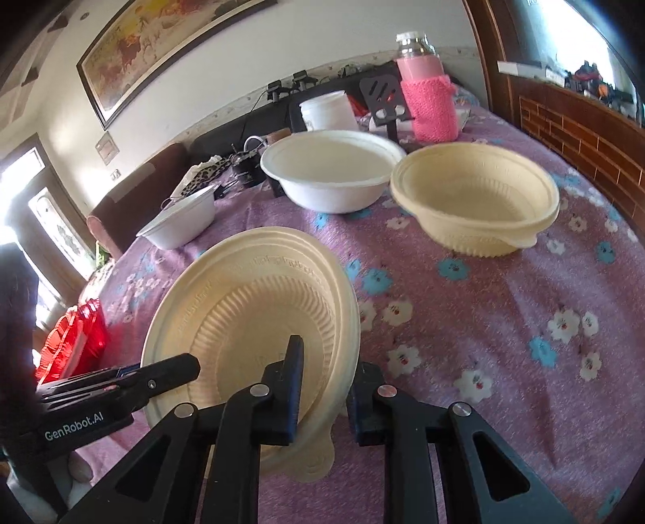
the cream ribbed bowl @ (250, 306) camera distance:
7 inches
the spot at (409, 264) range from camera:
7 inches
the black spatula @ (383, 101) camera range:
11 inches
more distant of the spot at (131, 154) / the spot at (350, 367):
the spot at (131, 154)
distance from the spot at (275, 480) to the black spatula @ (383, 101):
16 inches
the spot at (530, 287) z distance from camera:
5 inches
